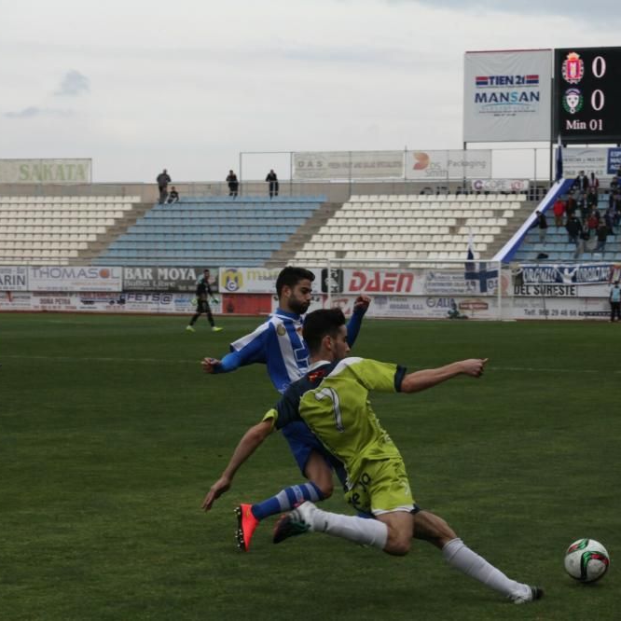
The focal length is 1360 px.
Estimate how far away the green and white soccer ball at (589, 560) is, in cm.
810.2
